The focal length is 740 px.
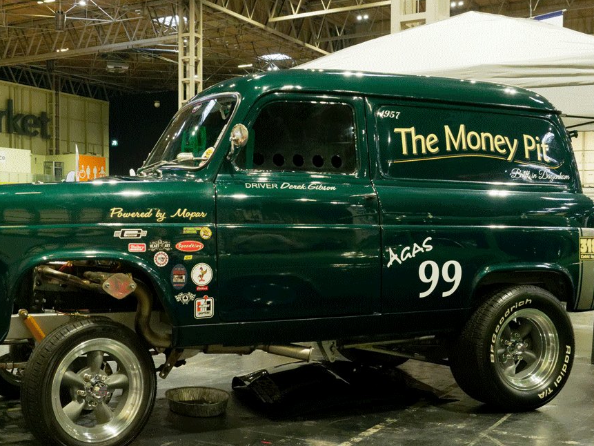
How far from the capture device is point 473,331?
521 centimetres

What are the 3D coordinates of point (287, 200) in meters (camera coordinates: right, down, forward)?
(-0.06, -0.14, 4.58)

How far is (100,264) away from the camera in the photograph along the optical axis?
4387mm

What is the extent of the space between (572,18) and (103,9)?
736 inches

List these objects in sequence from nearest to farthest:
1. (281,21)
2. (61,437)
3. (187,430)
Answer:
(61,437), (187,430), (281,21)

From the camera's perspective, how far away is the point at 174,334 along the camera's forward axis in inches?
170

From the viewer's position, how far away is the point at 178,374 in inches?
257

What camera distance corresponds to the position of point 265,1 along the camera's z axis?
28409mm

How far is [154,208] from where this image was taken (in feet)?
13.9

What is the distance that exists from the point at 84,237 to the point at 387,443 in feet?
7.20

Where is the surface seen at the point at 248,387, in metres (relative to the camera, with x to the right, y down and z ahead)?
(-0.37, 1.25, 5.59)

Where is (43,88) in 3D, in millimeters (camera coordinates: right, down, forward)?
(-14656, -7782, 42755)

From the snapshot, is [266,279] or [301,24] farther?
[301,24]

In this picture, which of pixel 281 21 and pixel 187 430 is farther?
pixel 281 21

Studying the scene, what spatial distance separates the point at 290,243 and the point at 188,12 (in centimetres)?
2195

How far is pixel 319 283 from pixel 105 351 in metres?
1.37

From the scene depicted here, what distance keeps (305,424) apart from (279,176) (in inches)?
65.9

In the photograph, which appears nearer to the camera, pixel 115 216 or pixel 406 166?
pixel 115 216

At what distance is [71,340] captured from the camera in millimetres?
4036

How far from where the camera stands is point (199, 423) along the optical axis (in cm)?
494

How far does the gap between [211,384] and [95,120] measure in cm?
4219

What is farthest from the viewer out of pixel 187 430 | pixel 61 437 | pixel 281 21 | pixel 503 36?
pixel 281 21

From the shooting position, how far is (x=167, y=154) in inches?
197
